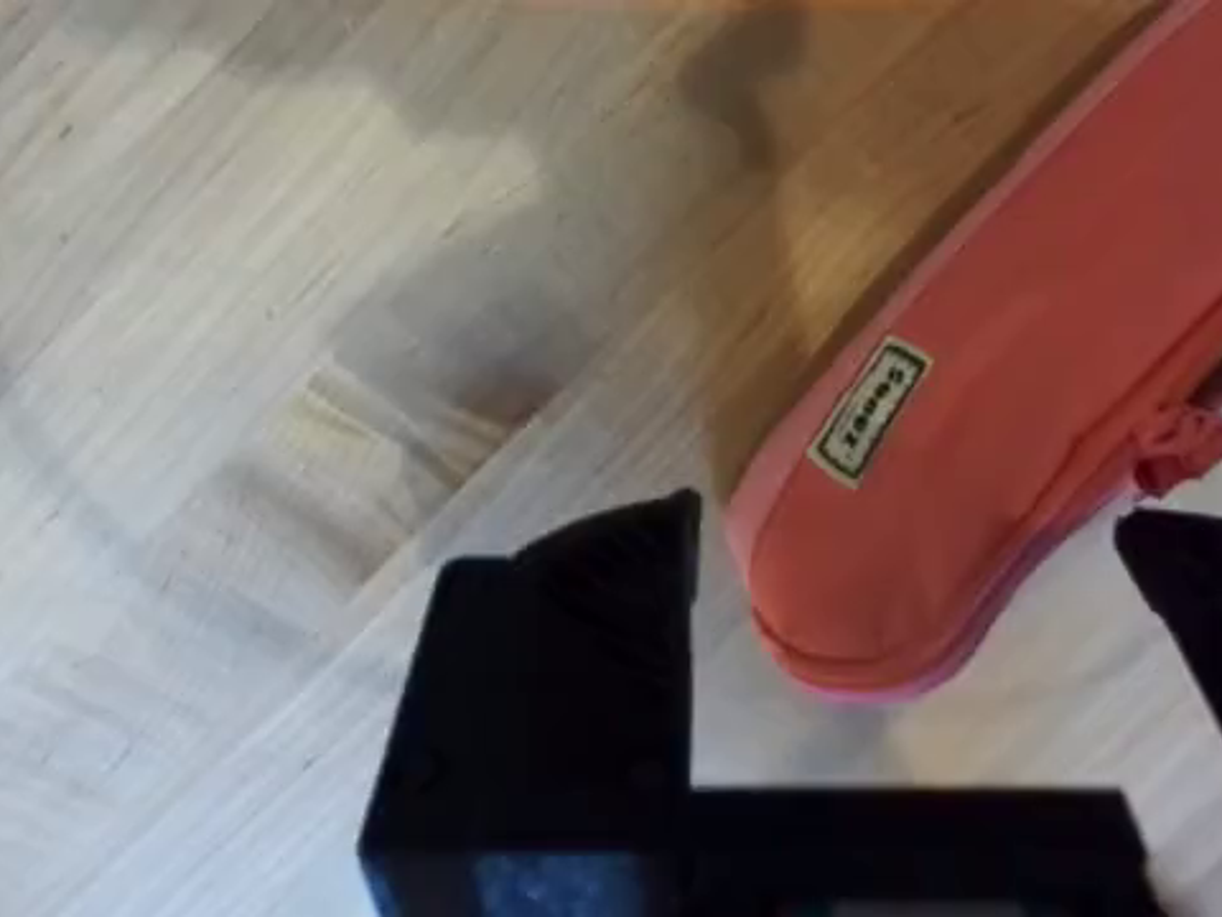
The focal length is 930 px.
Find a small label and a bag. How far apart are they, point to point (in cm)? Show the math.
Small label: pixel (849, 441), depth ≈ 22.4 cm
Bag: pixel (1001, 447), depth ≈ 19.2 cm
Gap across the image ≈ 2.7 cm
Depth gap = 22.4 − 19.2 = 3.2 cm
Total distance = √(gap across the image² + depth gap²) = √(2.7² + 3.2²) = 4.2 cm
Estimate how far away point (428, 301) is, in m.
0.232
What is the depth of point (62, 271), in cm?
21.1
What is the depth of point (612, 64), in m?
0.226
